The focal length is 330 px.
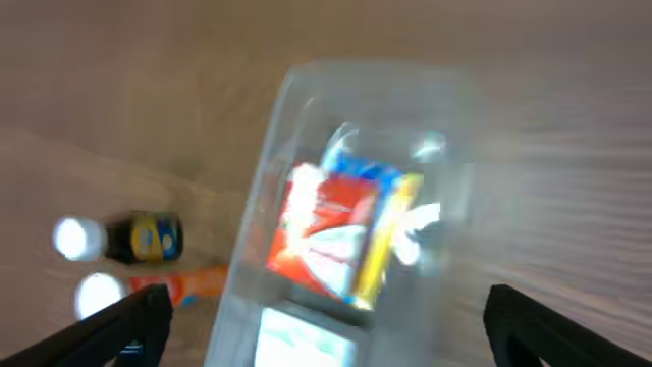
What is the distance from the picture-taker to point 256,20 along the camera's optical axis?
392 millimetres

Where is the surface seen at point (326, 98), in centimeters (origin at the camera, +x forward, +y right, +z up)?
(34.3, 0.4, 8.7)

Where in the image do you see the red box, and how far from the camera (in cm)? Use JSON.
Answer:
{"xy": [326, 229], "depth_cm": 25.9}

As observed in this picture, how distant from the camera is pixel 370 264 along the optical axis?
259mm

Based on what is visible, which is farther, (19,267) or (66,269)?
(19,267)

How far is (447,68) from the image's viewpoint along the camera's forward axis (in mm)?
306

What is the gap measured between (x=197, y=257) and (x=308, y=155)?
0.17 m

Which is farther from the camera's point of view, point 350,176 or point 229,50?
point 229,50

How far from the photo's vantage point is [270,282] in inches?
12.91

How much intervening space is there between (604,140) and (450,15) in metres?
0.17

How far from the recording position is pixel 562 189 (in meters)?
0.26

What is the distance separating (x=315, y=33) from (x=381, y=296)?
279mm

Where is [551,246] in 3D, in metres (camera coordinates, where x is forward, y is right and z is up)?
(0.255, 0.178, -0.050)

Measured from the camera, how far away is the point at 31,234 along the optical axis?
0.46 metres

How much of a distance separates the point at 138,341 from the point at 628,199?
31.9 cm

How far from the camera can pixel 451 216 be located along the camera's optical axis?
11.14 inches

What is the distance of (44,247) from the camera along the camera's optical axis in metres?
0.45

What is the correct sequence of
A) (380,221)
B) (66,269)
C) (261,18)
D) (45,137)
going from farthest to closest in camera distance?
(45,137) → (66,269) → (261,18) → (380,221)
